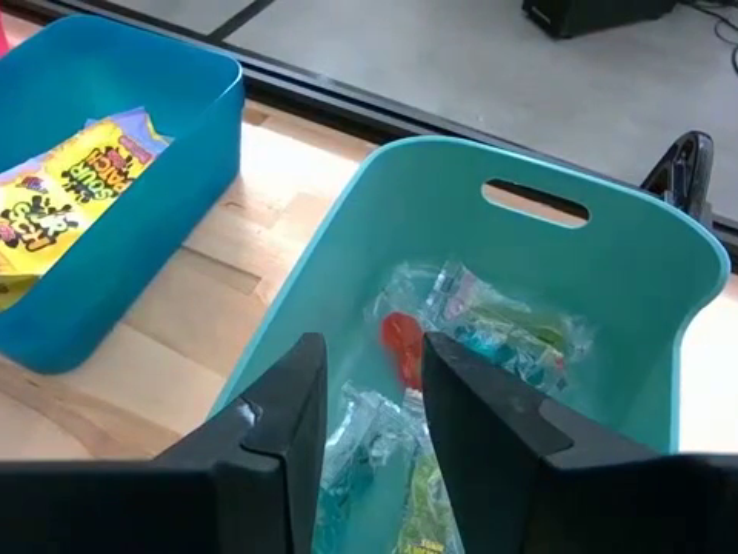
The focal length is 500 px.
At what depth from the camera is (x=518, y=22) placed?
2.085 m

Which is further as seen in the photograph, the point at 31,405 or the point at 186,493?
the point at 31,405

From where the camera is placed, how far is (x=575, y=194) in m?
0.217

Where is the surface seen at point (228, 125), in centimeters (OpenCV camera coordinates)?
(-7.6, -8.1, 26.4)

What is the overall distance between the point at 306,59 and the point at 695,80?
1455 mm

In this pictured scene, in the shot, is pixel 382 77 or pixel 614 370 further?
pixel 382 77

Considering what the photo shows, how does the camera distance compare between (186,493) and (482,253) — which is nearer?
(186,493)

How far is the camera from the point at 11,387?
0.221m

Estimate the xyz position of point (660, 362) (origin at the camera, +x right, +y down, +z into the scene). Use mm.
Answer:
(116, 34, 205)

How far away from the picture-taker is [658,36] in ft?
6.852

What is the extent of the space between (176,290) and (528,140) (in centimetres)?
160.2

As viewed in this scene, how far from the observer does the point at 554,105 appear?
70.02 inches

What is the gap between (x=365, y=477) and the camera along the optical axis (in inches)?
8.16

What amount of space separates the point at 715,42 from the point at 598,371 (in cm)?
246.6

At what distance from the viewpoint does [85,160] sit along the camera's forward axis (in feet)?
0.869

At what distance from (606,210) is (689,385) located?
0.104 meters

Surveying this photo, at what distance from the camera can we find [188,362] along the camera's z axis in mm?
235
